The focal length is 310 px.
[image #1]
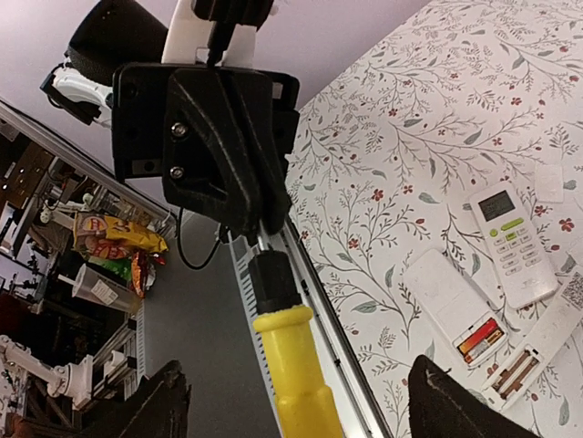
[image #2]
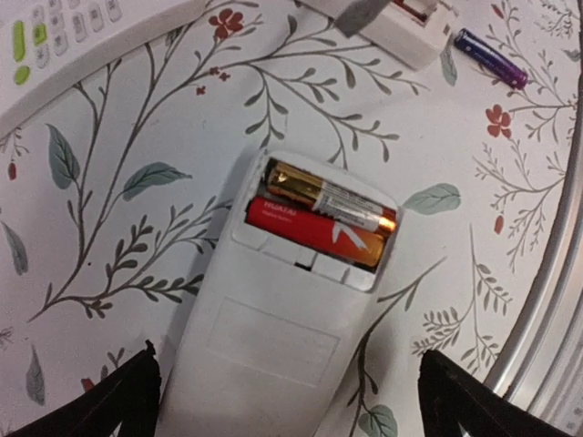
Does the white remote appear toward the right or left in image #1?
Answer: right
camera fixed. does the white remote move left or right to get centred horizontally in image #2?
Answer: right
